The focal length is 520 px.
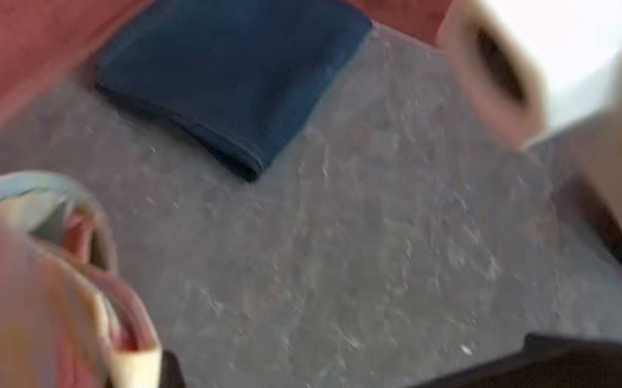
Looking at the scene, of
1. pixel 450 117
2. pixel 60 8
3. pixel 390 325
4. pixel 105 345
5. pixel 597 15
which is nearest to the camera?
pixel 105 345

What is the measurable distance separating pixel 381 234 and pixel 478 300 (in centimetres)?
8.0

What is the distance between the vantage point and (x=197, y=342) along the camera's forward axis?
422mm

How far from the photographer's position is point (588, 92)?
112mm

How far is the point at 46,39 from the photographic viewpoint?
51.2cm

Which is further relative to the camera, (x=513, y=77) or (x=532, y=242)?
(x=532, y=242)

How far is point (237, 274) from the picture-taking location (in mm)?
457

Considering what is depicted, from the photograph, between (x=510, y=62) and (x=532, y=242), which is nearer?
(x=510, y=62)

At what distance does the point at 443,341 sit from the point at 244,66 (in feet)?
0.892

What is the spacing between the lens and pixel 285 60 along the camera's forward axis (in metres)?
0.543

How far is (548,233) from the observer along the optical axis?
540mm

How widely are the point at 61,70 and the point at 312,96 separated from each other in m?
0.274

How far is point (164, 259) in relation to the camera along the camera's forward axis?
448mm

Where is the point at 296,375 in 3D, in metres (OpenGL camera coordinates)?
(-0.016, -0.121, -0.430)

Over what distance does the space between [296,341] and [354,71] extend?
285mm

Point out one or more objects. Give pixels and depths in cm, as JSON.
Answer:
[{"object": "dark blue skirt", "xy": [226, 53], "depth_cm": 53.4}]

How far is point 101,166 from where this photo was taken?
1.568ft

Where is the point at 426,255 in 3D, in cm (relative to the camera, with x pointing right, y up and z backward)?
(8.7, -4.3, -50.5)
